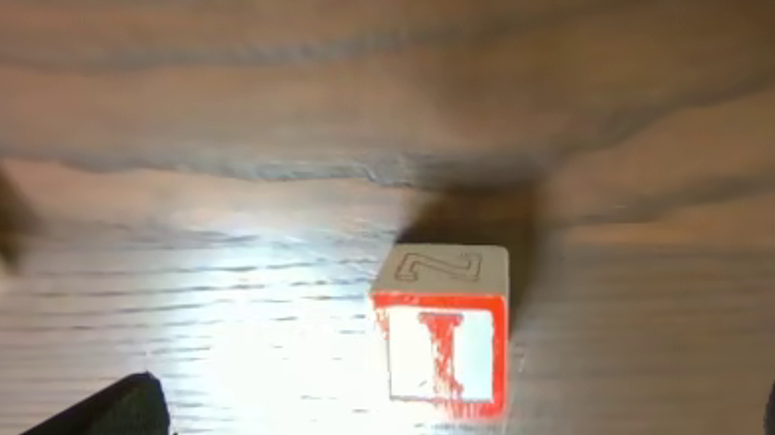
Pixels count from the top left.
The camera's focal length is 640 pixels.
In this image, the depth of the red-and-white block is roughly 141 mm.
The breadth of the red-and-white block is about 27 mm.
